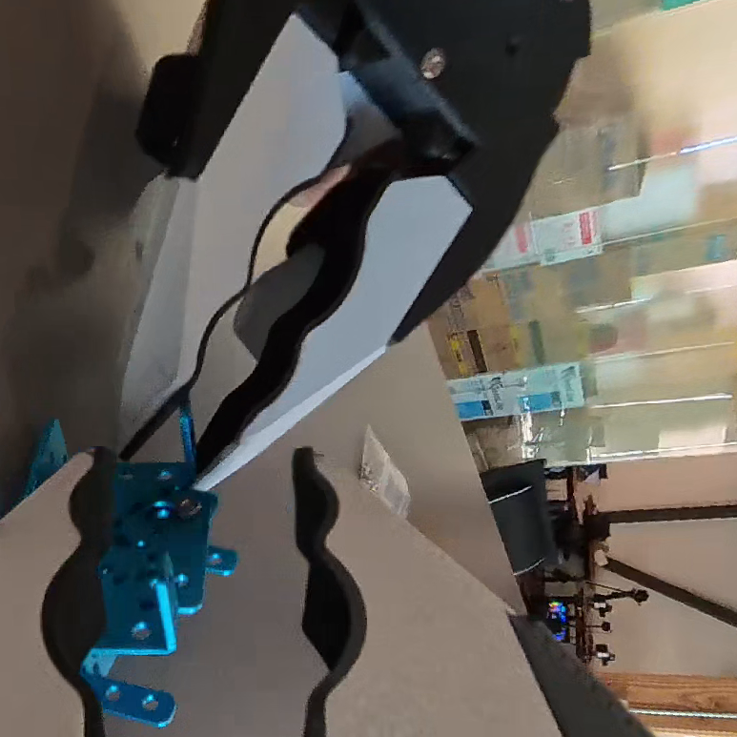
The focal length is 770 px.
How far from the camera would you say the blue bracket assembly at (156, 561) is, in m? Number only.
0.161
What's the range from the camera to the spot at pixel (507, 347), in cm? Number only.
403.6
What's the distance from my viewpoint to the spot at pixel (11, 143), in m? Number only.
0.186
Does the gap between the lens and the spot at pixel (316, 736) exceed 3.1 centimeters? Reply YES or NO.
YES
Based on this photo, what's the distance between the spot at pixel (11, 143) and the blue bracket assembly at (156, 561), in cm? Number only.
10.7
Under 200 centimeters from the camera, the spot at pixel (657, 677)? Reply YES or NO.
NO
